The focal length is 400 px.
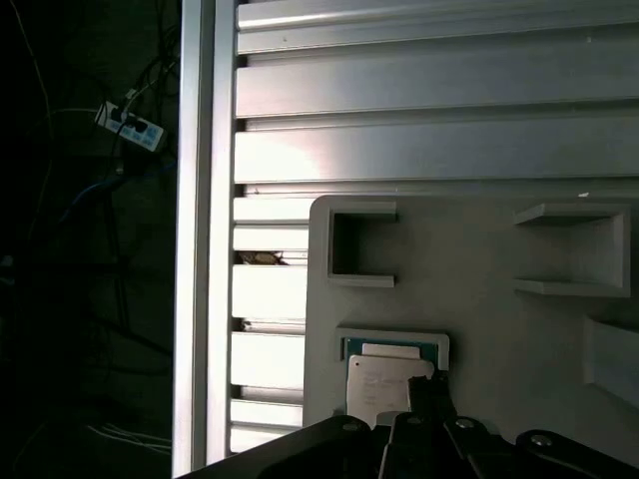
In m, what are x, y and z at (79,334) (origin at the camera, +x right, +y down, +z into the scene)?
(-0.676, 0.249, 1.113)

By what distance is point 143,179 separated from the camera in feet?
3.527

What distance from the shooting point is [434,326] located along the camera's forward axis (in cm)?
20.2

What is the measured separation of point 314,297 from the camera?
0.217 metres

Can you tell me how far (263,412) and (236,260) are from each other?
89mm

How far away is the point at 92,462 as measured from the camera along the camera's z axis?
3.593 feet

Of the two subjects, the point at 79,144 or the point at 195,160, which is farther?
the point at 79,144

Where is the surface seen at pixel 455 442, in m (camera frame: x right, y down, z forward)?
(0.035, 0.050, 0.101)

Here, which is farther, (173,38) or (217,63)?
(173,38)

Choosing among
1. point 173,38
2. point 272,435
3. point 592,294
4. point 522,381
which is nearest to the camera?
point 592,294

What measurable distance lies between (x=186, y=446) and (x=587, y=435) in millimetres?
212

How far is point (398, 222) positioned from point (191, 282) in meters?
0.126

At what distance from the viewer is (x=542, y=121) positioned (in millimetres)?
199

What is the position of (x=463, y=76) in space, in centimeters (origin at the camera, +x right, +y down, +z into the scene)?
(7.8, -9.1, 20.8)

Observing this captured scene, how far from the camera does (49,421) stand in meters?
1.128

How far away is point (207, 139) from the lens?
23.9 centimetres

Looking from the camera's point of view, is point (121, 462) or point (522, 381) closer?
point (522, 381)

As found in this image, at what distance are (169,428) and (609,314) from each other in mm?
1104

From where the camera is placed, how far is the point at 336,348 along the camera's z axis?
20.4cm

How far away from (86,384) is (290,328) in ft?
3.720

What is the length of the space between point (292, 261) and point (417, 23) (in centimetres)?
14.9

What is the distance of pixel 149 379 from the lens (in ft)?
3.471

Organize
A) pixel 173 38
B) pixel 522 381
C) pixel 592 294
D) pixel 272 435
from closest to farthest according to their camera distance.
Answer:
1. pixel 592 294
2. pixel 522 381
3. pixel 272 435
4. pixel 173 38
